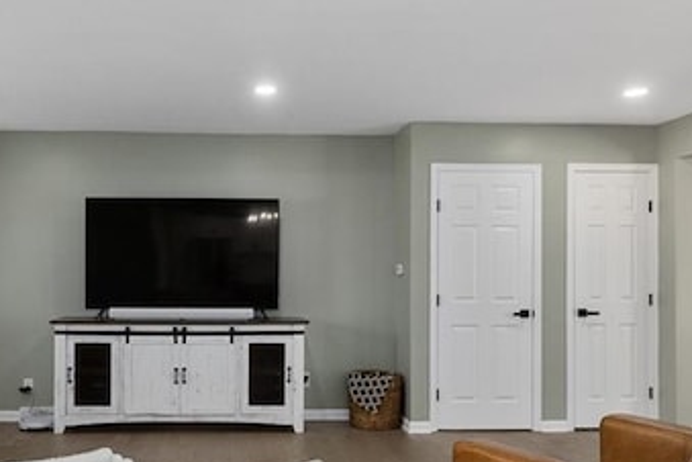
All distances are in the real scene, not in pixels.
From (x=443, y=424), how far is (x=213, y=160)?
285cm

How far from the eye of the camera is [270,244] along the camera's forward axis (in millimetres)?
4971

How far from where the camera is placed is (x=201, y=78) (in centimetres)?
369

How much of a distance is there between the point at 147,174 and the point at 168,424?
2.08 metres

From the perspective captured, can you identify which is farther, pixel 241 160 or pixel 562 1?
pixel 241 160

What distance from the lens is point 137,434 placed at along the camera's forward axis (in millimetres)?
4347

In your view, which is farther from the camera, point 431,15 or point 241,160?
point 241,160

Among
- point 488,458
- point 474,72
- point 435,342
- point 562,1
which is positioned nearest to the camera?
point 488,458

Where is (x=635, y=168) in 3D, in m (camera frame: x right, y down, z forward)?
(2.22, -0.46, 5.27)

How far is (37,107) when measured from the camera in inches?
163

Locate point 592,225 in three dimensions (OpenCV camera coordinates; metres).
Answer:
(1.88, -0.01, 5.15)

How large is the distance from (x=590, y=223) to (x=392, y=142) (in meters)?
1.69

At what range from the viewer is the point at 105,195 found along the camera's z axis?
192 inches

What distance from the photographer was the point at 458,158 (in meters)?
4.98

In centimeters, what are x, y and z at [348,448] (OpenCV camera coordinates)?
(0, 155, 421)

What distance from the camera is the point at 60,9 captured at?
8.79 feet

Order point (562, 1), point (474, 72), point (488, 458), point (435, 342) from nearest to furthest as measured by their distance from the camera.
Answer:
point (488, 458) < point (562, 1) < point (474, 72) < point (435, 342)

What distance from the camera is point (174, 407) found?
4.42 m

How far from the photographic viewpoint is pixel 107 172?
4886 millimetres

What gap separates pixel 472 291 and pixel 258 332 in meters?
1.71

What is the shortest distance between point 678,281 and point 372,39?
325 centimetres

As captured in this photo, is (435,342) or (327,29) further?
(435,342)

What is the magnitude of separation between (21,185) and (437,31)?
11.6 ft
